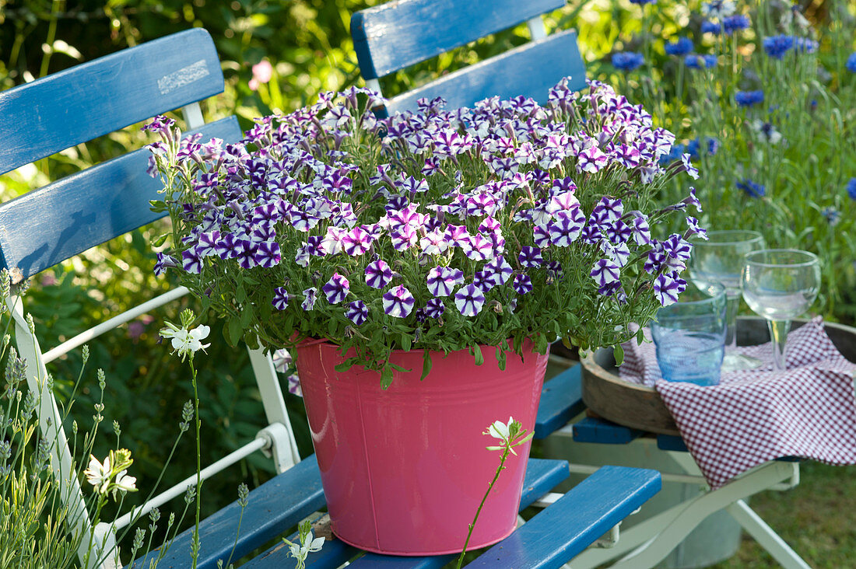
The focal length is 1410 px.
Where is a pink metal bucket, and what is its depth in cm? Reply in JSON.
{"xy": [419, 447], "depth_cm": 134.3}
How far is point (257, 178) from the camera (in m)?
1.344
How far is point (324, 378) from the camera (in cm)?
135.8
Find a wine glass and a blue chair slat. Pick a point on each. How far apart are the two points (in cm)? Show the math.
Wine glass: at (727, 274), depth ~ 187.6 cm
Blue chair slat: at (497, 73), depth ~ 191.9 cm
Offset across the image ~ 40.8 cm
Depth offset = 191.9 - 187.6 = 4.3 cm
Total distance = sqrt(offset across the image**2 + depth offset**2) = sqrt(40.8**2 + 4.3**2) = 41.0 cm
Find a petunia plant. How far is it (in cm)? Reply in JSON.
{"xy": [428, 225], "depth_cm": 124.1}
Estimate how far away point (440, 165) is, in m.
1.380
